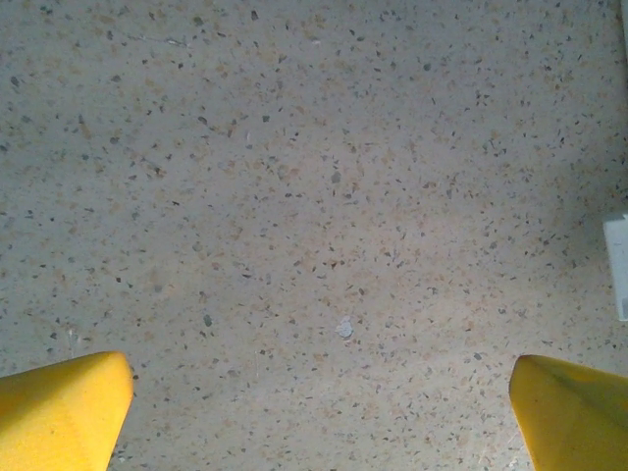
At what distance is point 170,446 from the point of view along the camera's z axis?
178 mm

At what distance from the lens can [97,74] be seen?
147mm

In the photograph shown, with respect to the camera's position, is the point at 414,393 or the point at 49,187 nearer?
the point at 49,187

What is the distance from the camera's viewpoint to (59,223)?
0.506 ft

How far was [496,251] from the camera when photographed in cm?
18.7

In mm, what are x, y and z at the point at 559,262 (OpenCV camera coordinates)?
(126, 14, 194)

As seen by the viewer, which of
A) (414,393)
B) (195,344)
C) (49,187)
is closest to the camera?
(49,187)

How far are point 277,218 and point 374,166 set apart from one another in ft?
0.161

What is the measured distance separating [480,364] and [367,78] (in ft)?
0.500

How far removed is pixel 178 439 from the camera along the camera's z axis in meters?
0.178

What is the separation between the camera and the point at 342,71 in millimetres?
161

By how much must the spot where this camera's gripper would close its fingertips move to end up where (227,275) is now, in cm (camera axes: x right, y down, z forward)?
(-4.0, -1.6, 7.5)

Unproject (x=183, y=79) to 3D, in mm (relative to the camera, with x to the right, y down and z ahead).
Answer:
(-52, -62, 152)

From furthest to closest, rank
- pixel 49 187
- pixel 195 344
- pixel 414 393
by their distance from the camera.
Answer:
1. pixel 414 393
2. pixel 195 344
3. pixel 49 187

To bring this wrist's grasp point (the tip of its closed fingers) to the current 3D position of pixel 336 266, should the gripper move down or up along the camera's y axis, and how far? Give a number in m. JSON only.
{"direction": "up", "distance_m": 0.020}

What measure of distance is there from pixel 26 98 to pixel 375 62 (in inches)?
5.47

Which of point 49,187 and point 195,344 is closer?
point 49,187

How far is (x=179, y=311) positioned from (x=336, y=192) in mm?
87

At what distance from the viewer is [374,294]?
181 mm

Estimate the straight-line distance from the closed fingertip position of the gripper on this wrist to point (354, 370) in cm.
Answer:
10.0

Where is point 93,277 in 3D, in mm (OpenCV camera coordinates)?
(-93, 18, 160)

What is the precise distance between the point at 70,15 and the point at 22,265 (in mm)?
100

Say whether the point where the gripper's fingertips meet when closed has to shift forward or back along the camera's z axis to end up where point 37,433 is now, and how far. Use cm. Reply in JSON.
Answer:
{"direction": "back", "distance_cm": 2.8}

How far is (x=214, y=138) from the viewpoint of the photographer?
0.158m

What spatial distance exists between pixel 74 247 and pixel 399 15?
168mm

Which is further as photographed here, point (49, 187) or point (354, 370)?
point (354, 370)

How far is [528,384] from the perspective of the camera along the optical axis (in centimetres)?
8.6
